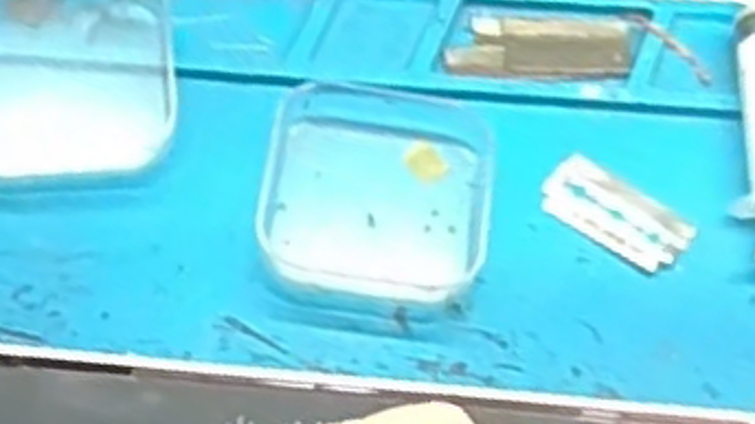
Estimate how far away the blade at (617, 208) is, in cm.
36.4
